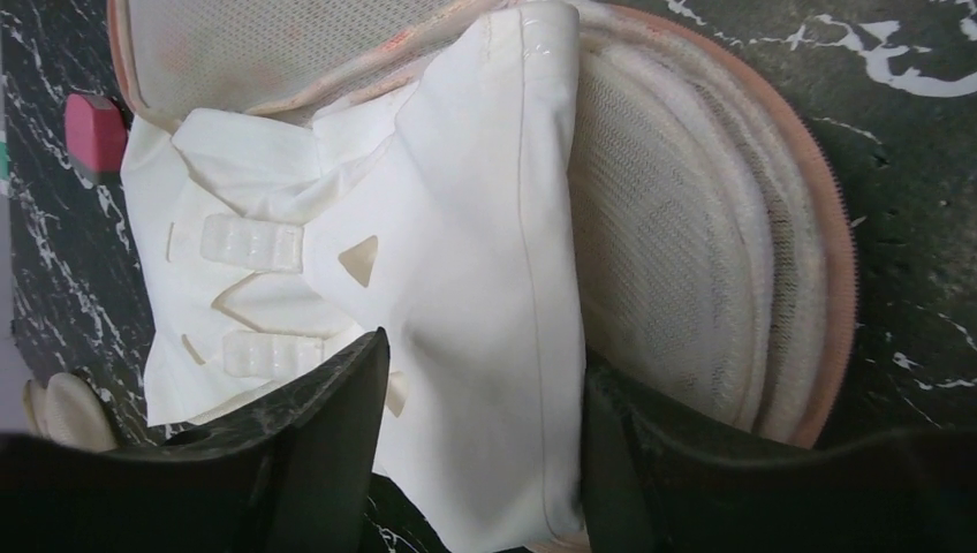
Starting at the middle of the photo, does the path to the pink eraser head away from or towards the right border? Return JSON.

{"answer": "away from"}

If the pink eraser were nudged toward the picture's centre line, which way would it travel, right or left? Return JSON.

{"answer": "right"}

